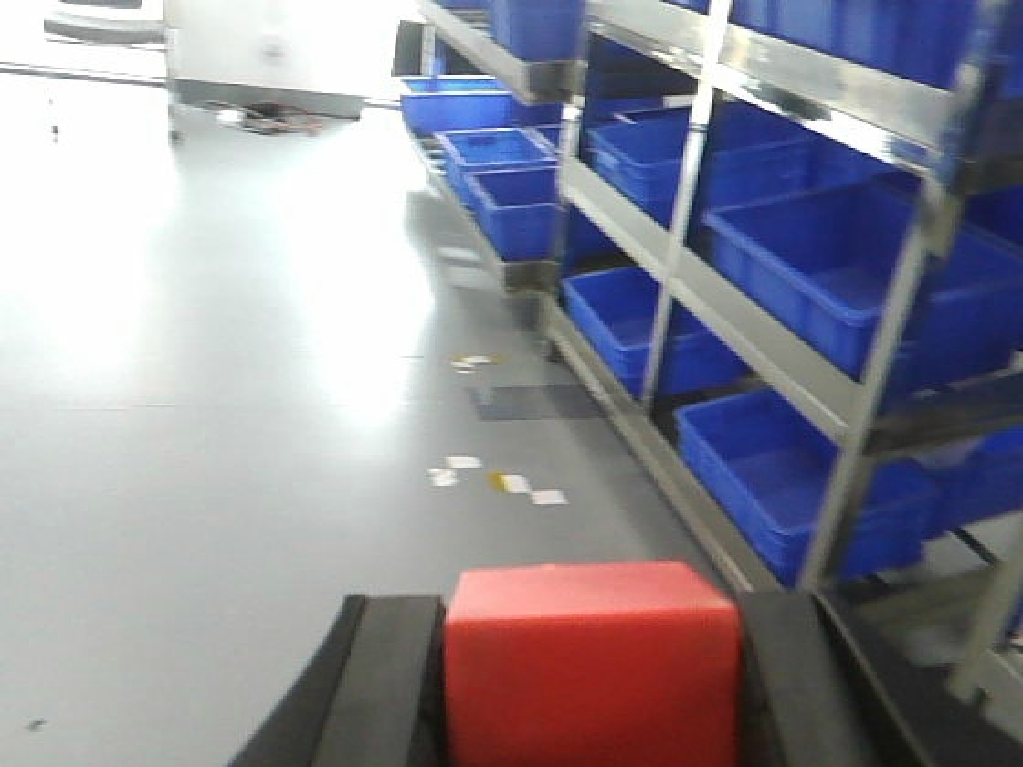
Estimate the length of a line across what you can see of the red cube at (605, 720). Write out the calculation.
Actual size ≈ 3.3 cm
Edge pixels: (447, 723), (734, 718)
Size in pixels = sqrt((734 - 447)^2 + (723 - 718)^2) = 287 px
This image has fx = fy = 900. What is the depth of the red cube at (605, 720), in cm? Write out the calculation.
Depth = focal length * actual size / size in pixels = 900 * 3.3 / 287 = 10.3 cm
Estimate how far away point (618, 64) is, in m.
2.389
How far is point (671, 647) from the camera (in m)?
0.102
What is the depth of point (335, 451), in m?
1.975
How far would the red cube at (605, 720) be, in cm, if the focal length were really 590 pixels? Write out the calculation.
Depth = focal length * actual size / size in pixels = 590 * 3.3 / 287 = 6.8 cm
